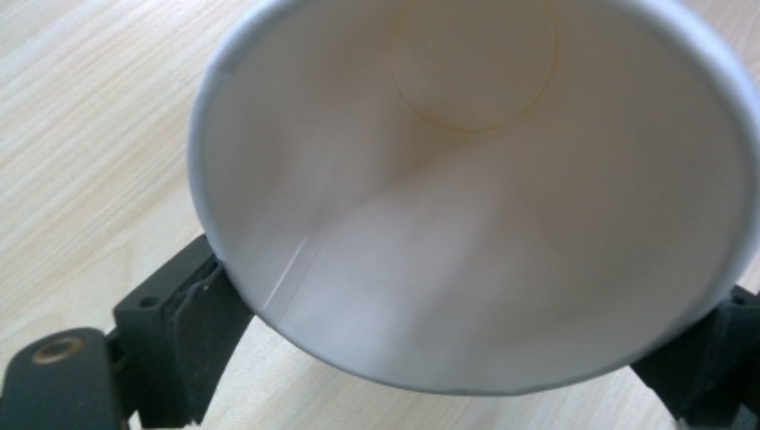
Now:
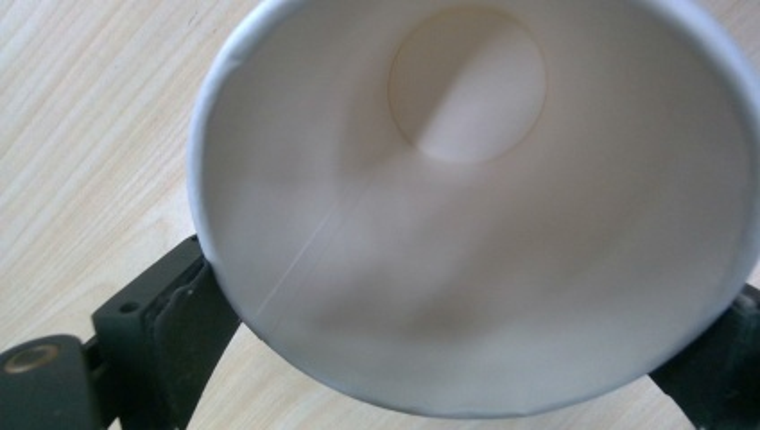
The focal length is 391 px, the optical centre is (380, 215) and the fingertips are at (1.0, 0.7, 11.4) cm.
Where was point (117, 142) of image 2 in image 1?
[96, 175]
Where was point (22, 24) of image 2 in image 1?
[20, 90]
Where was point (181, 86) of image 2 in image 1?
[167, 128]
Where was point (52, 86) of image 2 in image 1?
[44, 130]
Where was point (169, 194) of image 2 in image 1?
[140, 218]
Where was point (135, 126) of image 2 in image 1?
[116, 161]
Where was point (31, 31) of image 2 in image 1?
[31, 92]
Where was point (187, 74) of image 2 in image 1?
[173, 118]
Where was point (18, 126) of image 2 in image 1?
[3, 161]
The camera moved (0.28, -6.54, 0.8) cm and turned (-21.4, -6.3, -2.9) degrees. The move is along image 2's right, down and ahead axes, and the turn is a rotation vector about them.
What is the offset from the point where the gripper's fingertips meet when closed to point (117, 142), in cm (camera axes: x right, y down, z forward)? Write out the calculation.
Match in image 1: (96, 175)
Lens distortion: small
Corrected for the turn = (96, 175) rotated by (21.4, 6.3, 2.9) degrees = (135, 8)
Disparity in y = 8 - 142 = -134 px
Pixels from centre = 8 - 215 = -207 px
Depth = (focal length · move down - pixels from centre · move ahead) / disparity = (391 · (-6.54) - (-207) · 0.8) / (-134) = (-2557.14 - (-165.6)) / (-134) = -2391.54 / (-134) = 17.8 cm
Right of the camera = (x - centre x) · depth / focal length = (117 - 380) · 17.8 / 391 = -12.0 cm
Down from the camera = (y - centre y) · depth / focal length = (142 - 215) · 17.8 / 391 = -3.3 cm
From the fingertips = (right, down, depth) - fingertips = (-12.0, -3.3, 17.8) - (1.0, 0.7, 11.4) = (-13.0, -4.0, 6.4) cm
Is that point where the fingertips would close? no
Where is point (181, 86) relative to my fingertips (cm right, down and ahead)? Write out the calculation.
Match in image 1: (167, 128)
Lens distortion: small
Corrected for the turn = (167, 128) rotated by (21.4, 6.3, 2.9) degrees = (198, -49)
Disparity in y = -49 - 86 = -135 px
Pixels from centre = -49 - 215 = -264 px
Depth = (focal length · move down - pixels from centre · move ahead) / disparity = (391 · (-6.54) - (-264) · 0.8) / (-135) = (-2557.14 - (-211.2)) / (-135) = -2345.94 / (-135) = 17.4 cm
Right of the camera = (x - centre x) · depth / focal length = (181 - 380) · 17.4 / 391 = -8.9 cm
Down from the camera = (y - centre y) · depth / focal length = (86 - 215) · 17.4 / 391 = -5.7 cm
From the fingertips = (right, down, depth) - fingertips = (-8.9, -5.7, 17.4) - (1.0, 0.7, 11.4) = (-9.9, -6.4, 6.0) cm
Is that point where the fingertips would close? no
